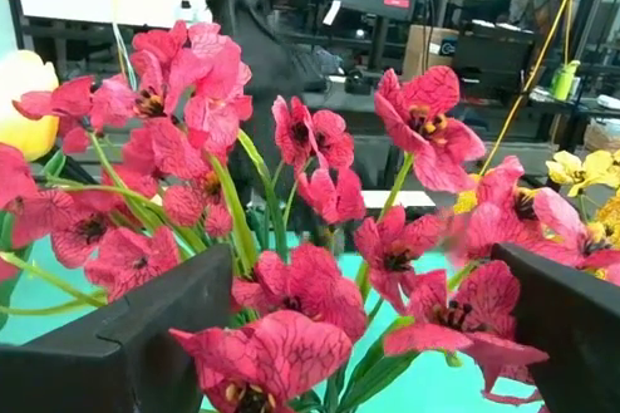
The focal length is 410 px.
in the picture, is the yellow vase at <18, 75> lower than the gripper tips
no

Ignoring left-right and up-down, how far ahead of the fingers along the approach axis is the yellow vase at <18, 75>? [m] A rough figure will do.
~0.07 meters

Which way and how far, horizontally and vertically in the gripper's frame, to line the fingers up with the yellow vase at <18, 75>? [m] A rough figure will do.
left: 0.14 meters, then up: 0.04 meters

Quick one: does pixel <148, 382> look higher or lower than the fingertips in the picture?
lower

